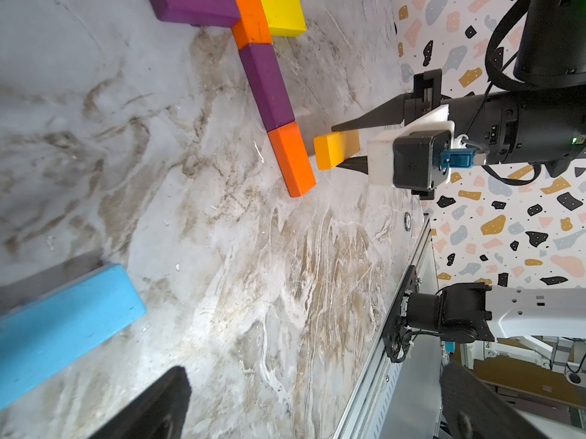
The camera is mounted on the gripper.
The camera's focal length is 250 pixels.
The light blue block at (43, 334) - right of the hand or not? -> no
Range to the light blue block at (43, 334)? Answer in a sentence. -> From the lens, the light blue block at (43, 334) is about 10.4 centimetres away.
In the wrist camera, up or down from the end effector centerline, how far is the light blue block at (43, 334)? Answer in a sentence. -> In the gripper frame, the vertical correction needed to align with the light blue block at (43, 334) is 0.6 centimetres up.
